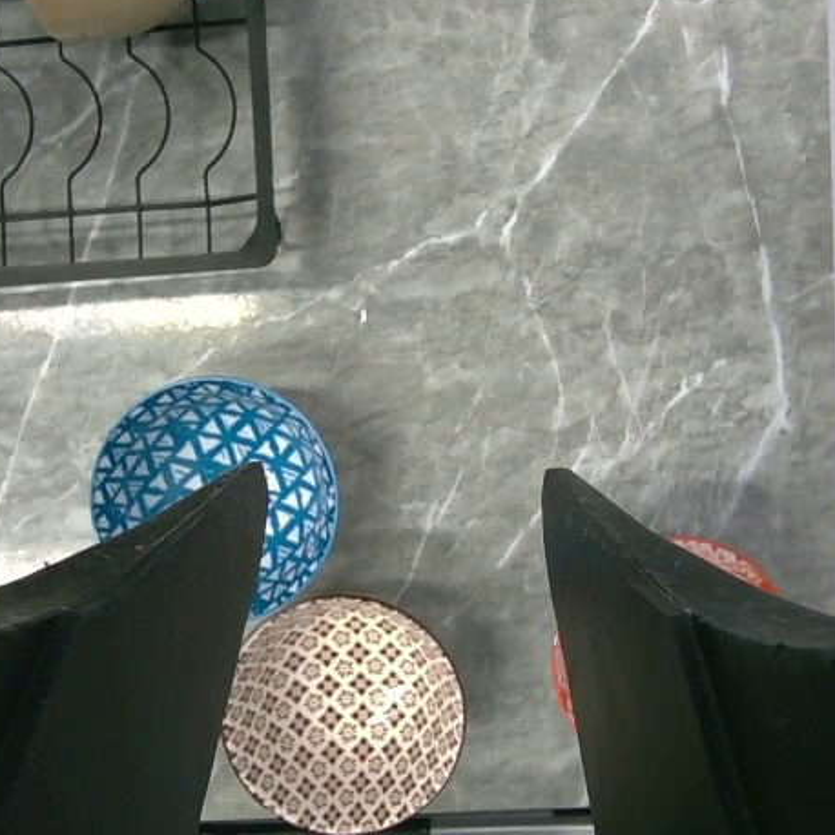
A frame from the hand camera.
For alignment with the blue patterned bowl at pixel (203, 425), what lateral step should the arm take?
Taken left-right from the claw, the blue patterned bowl at pixel (203, 425) is located 11.2 cm to the left.
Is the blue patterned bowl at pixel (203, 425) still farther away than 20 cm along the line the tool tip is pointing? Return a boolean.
False
